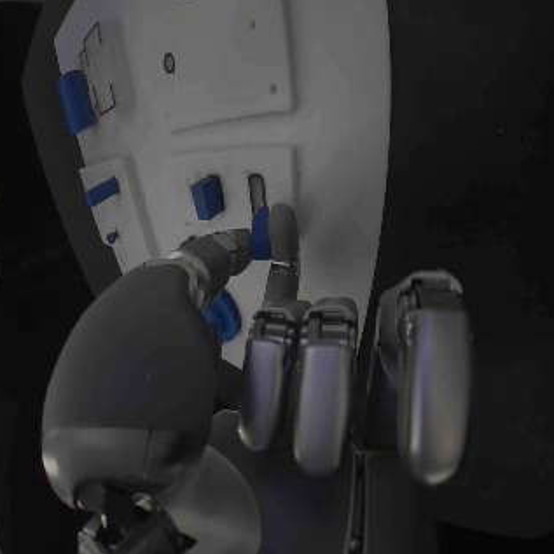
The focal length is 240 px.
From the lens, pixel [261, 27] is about 99 mm away.
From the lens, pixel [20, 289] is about 735 mm away.
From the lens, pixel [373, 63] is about 95 mm away.
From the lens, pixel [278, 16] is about 94 mm away.
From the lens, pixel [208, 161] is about 155 mm away.
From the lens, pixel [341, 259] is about 153 mm away.
